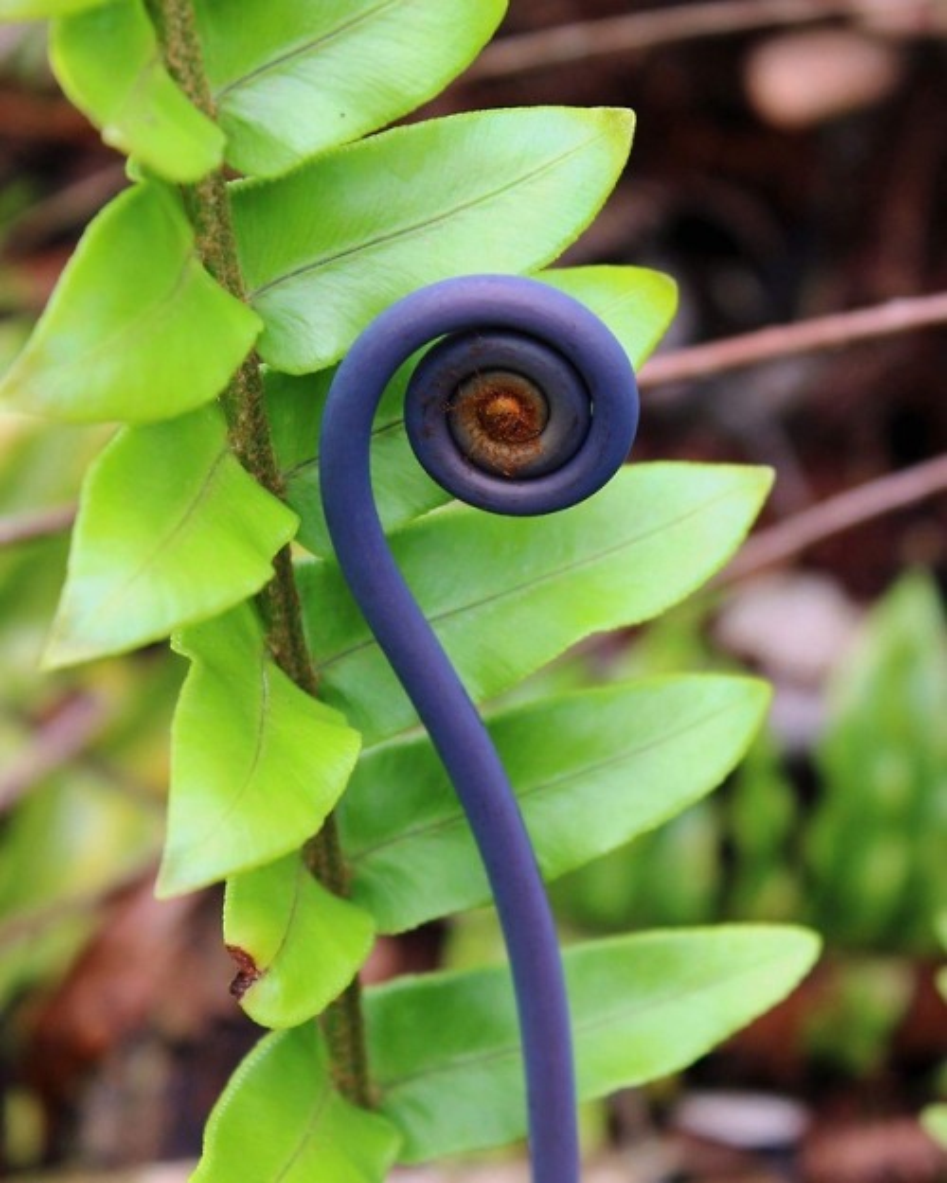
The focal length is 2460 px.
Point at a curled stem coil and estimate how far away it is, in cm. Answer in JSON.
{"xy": [510, 459], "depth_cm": 24.4}
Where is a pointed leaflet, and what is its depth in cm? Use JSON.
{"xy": [533, 582], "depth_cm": 27.8}
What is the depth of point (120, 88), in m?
0.22
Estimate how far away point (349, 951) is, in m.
0.26
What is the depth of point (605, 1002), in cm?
30.4
